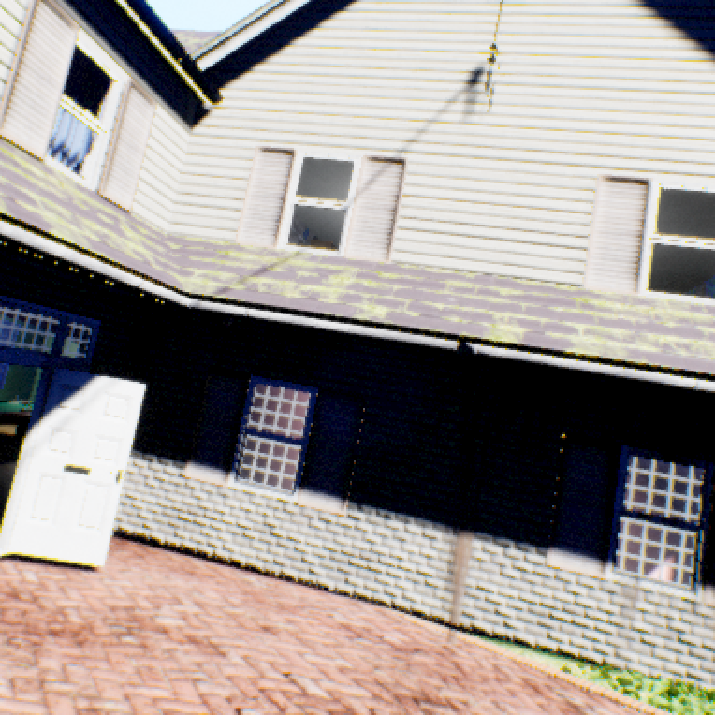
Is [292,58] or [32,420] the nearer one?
[32,420]

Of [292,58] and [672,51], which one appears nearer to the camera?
[672,51]

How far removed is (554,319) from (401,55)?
4.71 m

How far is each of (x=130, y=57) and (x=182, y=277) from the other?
302 cm

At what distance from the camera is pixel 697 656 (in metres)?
7.40

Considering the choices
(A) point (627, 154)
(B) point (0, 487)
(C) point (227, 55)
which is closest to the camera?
(A) point (627, 154)

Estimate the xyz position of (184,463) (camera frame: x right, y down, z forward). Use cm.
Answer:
(-255, 151, 883)

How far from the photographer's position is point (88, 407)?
24.1 ft

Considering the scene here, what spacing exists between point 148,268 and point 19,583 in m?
3.72

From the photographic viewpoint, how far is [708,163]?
25.7ft

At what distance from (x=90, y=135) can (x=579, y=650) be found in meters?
8.97

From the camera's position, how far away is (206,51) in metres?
8.90

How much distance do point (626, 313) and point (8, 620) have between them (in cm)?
740

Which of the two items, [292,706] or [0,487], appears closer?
[292,706]

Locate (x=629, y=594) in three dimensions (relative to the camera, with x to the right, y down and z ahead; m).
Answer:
(3.23, 2.78, 7.58)

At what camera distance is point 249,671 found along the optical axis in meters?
5.63

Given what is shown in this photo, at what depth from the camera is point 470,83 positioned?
8543 mm

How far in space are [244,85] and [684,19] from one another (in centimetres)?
645

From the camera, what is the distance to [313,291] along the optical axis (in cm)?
780

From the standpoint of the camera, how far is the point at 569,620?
25.2ft

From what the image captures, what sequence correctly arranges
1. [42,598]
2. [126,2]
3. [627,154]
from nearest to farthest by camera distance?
1. [42,598]
2. [126,2]
3. [627,154]

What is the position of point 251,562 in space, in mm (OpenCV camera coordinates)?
(-1485, 2784, 8503)

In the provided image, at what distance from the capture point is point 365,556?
8219 mm
